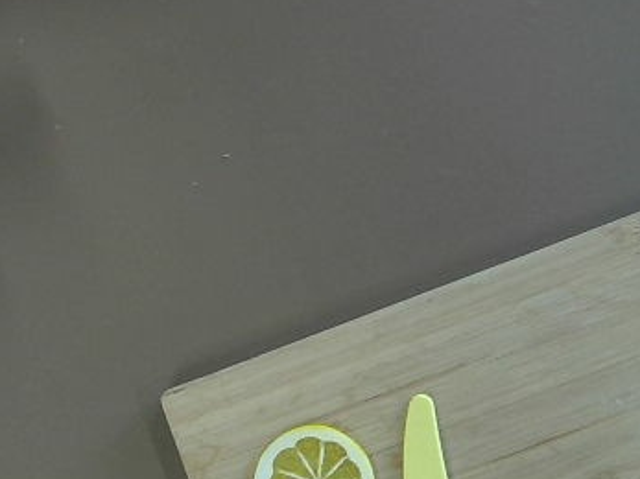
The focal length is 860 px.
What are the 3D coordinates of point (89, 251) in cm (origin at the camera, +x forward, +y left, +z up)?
(44.0, 12.0, -0.6)

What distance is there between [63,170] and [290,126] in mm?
122

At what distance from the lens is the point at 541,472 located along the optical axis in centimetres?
41.7

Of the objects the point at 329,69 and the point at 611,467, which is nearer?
the point at 611,467

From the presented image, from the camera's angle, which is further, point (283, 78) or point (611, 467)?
point (283, 78)

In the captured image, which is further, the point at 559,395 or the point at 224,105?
the point at 224,105

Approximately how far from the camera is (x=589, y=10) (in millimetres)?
457

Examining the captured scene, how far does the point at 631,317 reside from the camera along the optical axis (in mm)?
427

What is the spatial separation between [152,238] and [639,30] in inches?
10.86

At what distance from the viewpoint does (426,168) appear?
0.448 m

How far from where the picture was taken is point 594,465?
0.418 metres

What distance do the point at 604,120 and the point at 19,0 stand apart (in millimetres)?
316

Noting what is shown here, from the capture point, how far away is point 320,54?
1.485 ft

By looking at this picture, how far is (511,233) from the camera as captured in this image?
445 millimetres

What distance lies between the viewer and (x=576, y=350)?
16.72 inches

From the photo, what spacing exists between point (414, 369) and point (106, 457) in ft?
0.529

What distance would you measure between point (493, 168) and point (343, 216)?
0.265ft

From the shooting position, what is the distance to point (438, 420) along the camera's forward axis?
0.419m

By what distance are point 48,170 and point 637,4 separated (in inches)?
12.63

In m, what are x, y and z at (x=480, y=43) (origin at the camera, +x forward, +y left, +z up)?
(0.455, -0.084, 0.103)

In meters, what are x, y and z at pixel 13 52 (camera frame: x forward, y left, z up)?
(0.449, 0.165, 0.101)
